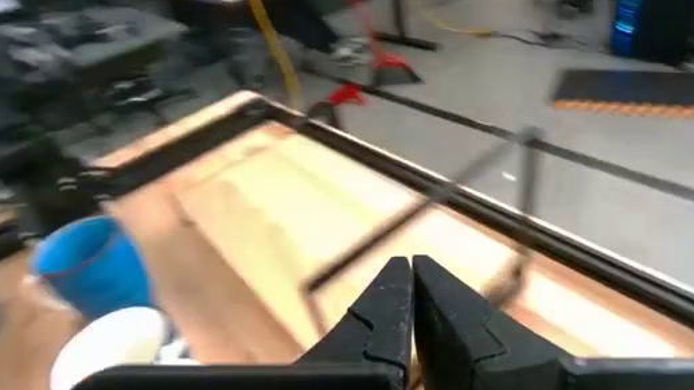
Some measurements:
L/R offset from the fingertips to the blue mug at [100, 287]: 27.3 cm to the left.
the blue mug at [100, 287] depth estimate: 42.0 cm.
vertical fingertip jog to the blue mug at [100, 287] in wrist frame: 17.2 cm down.
